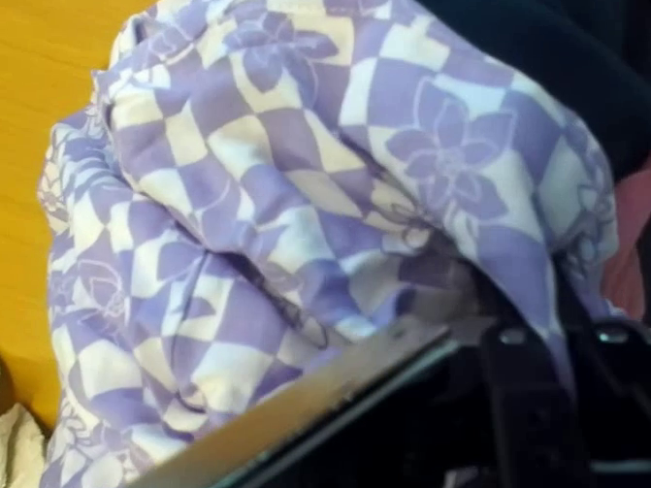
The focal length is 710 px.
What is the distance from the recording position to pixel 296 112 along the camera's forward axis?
166 mm

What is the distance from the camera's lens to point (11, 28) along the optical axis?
0.424m

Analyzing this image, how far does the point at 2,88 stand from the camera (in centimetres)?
43.4

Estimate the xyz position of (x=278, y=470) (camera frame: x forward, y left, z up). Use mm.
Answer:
(95, 6, -30)

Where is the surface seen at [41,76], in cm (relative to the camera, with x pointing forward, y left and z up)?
(42.4, 16.0, 9.6)

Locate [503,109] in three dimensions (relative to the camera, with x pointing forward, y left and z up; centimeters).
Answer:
(14.9, -3.8, 2.9)

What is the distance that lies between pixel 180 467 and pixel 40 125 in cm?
37.6

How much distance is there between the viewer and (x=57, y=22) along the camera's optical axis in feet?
1.356

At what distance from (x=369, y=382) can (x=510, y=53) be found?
0.337 feet

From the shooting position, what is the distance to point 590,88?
0.179m

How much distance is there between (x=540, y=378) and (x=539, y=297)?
31mm

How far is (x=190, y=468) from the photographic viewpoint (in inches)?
3.80

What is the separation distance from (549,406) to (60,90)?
38.6 cm

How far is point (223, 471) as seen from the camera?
0.093 m

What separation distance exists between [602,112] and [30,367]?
1.299 ft

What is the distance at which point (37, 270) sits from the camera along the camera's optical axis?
17.69 inches

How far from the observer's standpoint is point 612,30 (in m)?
0.187
